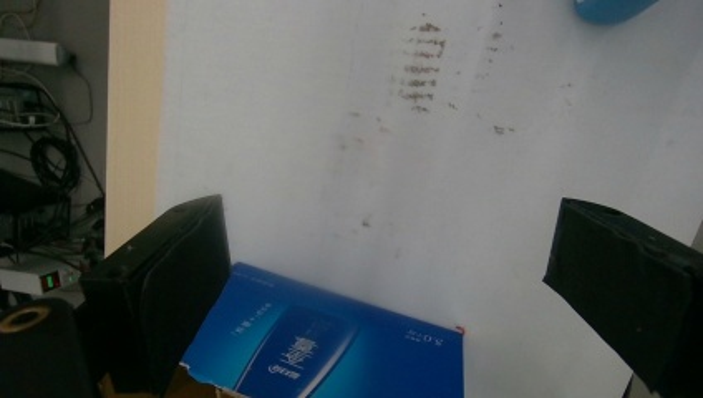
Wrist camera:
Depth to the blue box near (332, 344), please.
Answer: 28.8 cm.
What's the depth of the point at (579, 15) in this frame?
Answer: 27.2 cm.
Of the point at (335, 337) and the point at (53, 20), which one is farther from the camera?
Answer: The point at (53, 20).
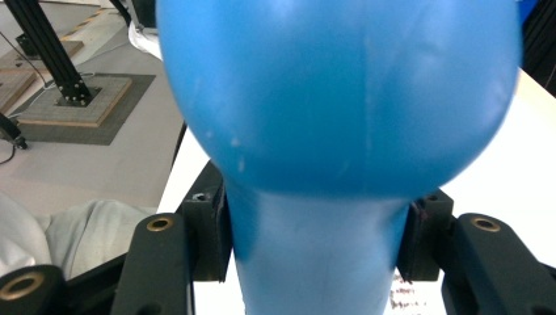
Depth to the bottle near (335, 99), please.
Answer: 4.2 cm.
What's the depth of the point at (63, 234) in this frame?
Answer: 38.5 cm.
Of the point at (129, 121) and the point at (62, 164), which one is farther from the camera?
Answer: The point at (129, 121).
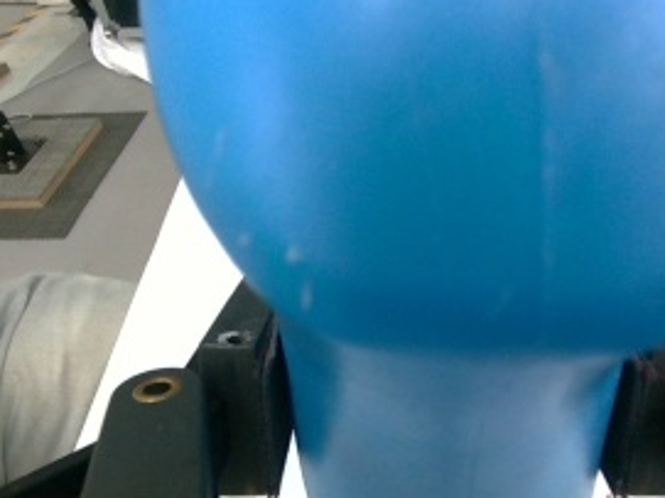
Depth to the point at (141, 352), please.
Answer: 21.6 cm.
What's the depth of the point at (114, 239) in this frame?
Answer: 133.9 cm.
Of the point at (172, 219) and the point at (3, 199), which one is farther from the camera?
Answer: The point at (3, 199).
